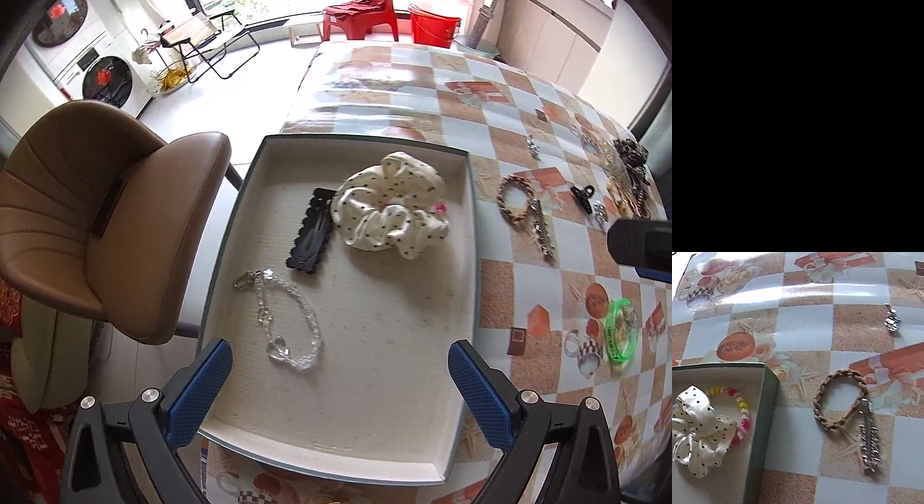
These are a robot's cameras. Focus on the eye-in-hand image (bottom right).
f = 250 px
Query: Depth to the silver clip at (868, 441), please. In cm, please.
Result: 21.4
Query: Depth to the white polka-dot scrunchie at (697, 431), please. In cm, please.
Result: 22.2
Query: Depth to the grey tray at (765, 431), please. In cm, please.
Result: 23.8
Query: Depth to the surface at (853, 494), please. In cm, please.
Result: 20.5
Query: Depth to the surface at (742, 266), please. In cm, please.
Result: 36.0
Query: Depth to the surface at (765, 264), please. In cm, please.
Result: 34.7
